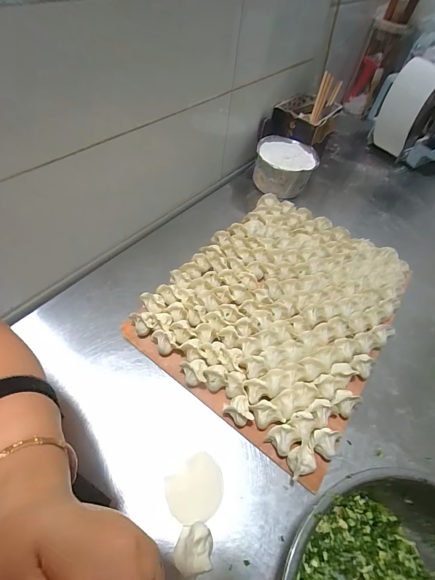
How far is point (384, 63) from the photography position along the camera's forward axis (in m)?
0.93

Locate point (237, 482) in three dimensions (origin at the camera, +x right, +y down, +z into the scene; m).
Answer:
(0.025, 0.242, 0.367)

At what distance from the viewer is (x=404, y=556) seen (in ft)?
1.06

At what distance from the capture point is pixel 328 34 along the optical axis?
29.41 inches

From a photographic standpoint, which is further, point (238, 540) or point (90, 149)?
point (90, 149)

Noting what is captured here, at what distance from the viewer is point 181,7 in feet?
1.31

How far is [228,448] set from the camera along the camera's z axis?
38.3 cm

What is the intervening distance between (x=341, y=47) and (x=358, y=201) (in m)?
0.52

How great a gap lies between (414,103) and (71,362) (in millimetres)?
981

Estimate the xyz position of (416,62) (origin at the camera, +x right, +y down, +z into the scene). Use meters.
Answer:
(0.487, -0.559, 0.715)

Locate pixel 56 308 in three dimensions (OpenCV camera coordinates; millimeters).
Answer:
(-268, 30, 485)

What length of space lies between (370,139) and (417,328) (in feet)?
2.20

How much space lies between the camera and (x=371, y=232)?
687 mm

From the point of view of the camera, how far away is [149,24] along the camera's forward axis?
16.42 inches

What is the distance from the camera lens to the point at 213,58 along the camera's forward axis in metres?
0.53

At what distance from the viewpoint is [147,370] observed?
1.439ft

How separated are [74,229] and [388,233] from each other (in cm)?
68.3

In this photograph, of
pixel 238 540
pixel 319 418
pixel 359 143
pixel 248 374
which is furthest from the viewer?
pixel 359 143

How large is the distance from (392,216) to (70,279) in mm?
756

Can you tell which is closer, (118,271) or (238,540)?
(238,540)

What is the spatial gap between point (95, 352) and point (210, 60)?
1.820 feet

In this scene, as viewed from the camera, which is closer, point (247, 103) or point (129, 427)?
point (129, 427)

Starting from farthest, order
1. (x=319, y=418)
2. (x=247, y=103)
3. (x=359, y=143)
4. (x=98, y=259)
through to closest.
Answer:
1. (x=359, y=143)
2. (x=247, y=103)
3. (x=98, y=259)
4. (x=319, y=418)
